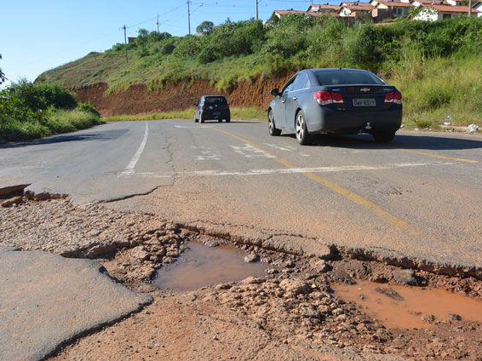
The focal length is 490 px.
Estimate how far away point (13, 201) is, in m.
5.988
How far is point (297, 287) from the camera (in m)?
3.123
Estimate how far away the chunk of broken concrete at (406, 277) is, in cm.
335.2
